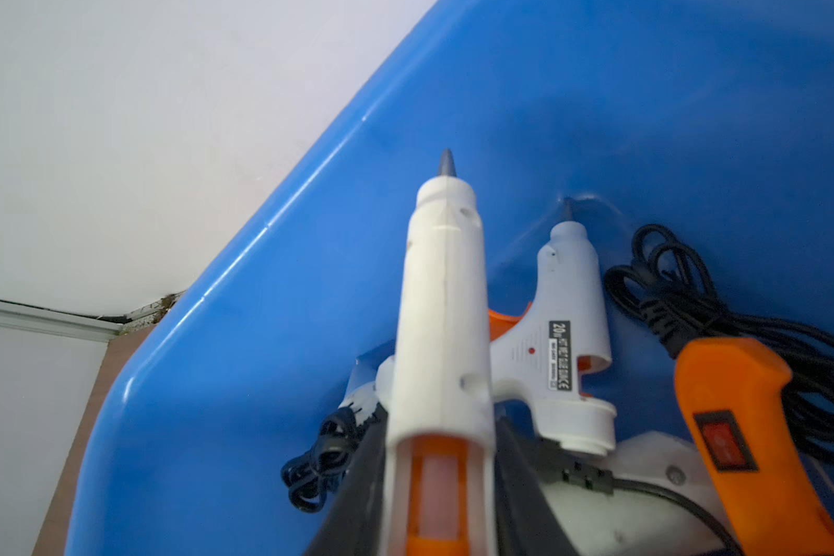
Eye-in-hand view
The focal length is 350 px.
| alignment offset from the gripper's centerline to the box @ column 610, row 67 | right: 6.8 cm, up: 8.5 cm |
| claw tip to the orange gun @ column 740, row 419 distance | 9.2 cm |
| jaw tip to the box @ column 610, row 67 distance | 13.4 cm |
